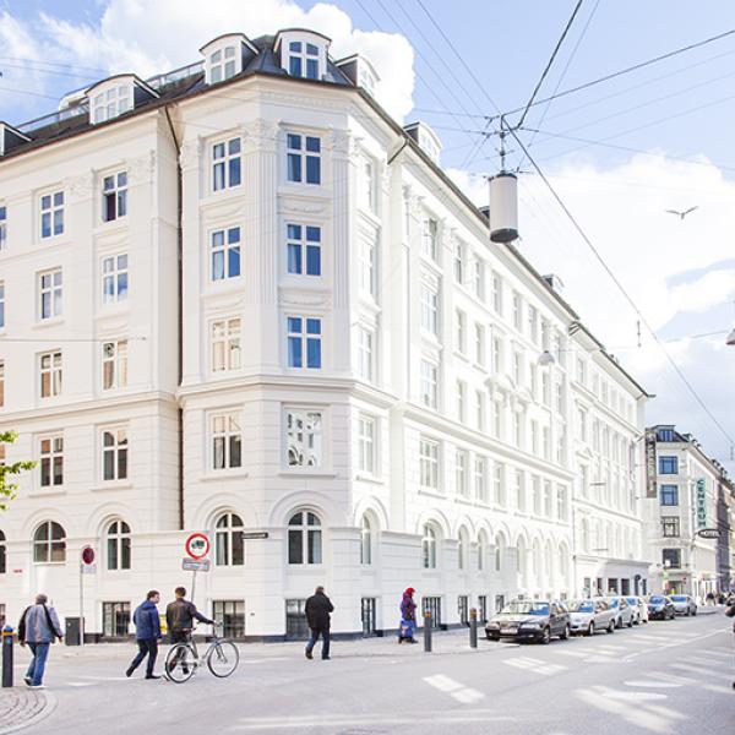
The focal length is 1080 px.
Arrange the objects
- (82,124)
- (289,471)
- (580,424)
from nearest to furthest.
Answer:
(289,471), (82,124), (580,424)

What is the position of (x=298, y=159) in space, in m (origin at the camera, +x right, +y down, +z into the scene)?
(-2.21, -6.62, 34.44)

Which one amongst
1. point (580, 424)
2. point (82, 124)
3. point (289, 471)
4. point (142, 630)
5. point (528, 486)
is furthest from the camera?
point (580, 424)

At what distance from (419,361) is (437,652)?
14.4 m

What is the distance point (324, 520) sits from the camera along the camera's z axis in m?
32.8

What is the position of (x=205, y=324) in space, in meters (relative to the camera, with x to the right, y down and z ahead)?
(-5.14, -1.38, 34.22)

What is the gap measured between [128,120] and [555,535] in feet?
109

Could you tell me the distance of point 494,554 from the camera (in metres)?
47.1

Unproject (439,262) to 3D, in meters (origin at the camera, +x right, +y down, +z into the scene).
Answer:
(2.86, -4.18, 43.06)

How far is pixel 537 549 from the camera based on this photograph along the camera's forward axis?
179 feet

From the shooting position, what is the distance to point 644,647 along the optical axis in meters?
29.3

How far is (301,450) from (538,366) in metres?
27.1

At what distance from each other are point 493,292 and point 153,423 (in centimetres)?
2162

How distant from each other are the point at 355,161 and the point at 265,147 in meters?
3.24

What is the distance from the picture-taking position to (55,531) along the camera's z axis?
36.4 meters

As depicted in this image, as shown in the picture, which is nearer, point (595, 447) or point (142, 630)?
point (142, 630)

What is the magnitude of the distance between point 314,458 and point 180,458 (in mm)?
4704

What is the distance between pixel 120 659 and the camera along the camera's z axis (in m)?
26.1

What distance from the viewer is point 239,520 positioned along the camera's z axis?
32.9 m

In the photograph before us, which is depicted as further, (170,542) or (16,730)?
(170,542)

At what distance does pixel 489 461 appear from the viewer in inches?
1879

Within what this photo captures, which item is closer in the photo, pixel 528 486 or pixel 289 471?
pixel 289 471

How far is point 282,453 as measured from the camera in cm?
3244
